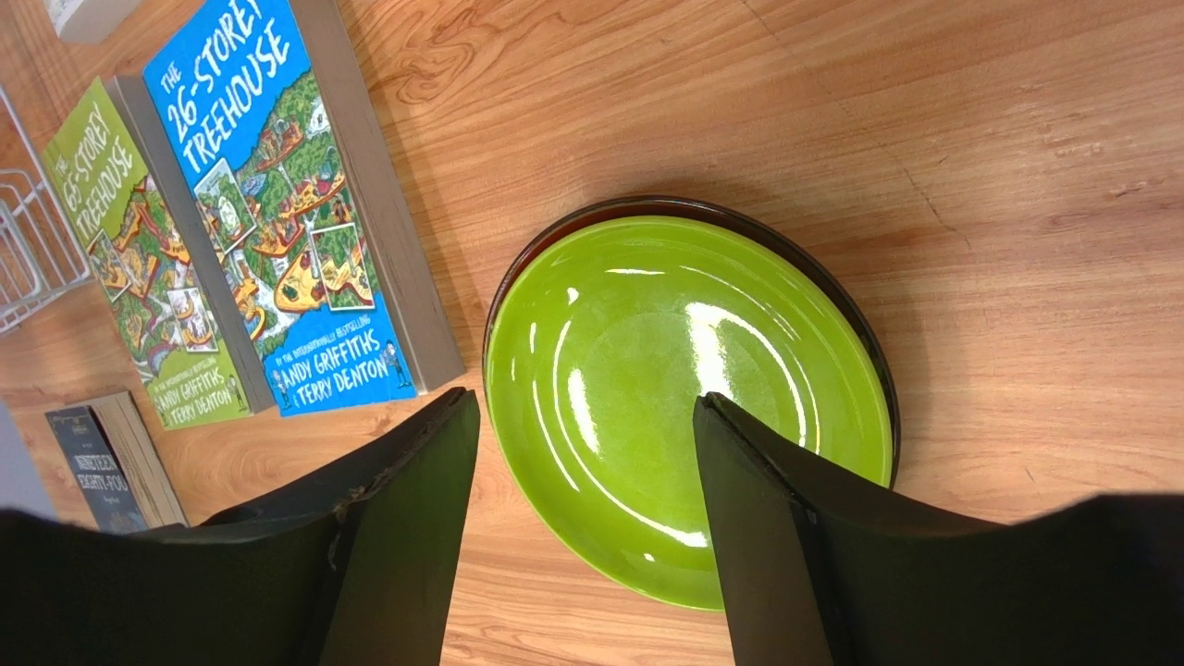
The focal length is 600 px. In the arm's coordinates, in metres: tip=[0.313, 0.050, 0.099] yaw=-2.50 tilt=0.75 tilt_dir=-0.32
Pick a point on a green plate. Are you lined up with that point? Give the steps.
Green plate: pixel (655, 313)
Going straight down, the gripper lands at: (680, 329)
Offset right in the image ≈ -0.009 m
Offset up in the image ≈ 0.005 m
Image right, in the arm's axes = (cos(yaw), sin(yaw)) = (cos(-2.50), sin(-2.50)) = (-0.801, -0.598)
Image up, in the arm's axes = (-sin(yaw), cos(yaw)) = (0.598, -0.801)
Move = offset right · image right + offset up · image up = -0.009 · (-0.801, -0.598) + 0.005 · (0.598, -0.801) = (0.010, 0.001) m
Target = tip + move = (0.313, 0.050) + (0.010, 0.001) = (0.323, 0.051) m
Distance to move = √(0.010² + 0.001²) = 0.010 m
Lined up (within 0.02 m)? 0.010 < 0.02, so yes
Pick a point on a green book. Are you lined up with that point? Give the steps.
Green book: pixel (121, 220)
Going straight down, the gripper lands at: (680, 329)
Offset right in the image ≈ -0.349 m
Offset up in the image ≈ 0.025 m
Image right, in the arm's axes = (cos(yaw), sin(yaw)) = (cos(-2.50), sin(-2.50)) = (-0.801, -0.598)
Image up, in the arm's axes = (-sin(yaw), cos(yaw)) = (0.598, -0.801)
Move = offset right · image right + offset up · image up = -0.349 · (-0.801, -0.598) + 0.025 · (0.598, -0.801) = (0.294, 0.189) m
Target = tip + move = (0.313, 0.050) + (0.294, 0.189) = (0.607, 0.239) m
Distance to move = √(0.294² + 0.189²) = 0.350 m
Lined up (within 0.02 m)? 0.350 ≥ 0.02, so no
